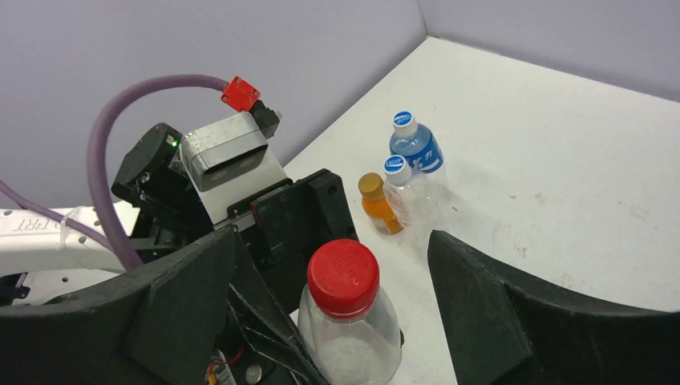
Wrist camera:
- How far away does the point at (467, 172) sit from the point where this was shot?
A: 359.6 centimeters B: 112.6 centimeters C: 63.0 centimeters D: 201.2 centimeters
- C
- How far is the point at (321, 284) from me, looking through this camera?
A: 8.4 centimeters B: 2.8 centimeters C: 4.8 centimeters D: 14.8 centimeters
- D
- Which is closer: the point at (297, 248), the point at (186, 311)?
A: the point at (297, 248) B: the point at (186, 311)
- B
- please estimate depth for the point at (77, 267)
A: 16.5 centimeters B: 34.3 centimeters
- B
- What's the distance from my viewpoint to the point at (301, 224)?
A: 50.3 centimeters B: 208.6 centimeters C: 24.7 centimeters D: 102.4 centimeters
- C
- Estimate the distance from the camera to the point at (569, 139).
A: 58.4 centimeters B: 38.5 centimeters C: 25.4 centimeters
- A
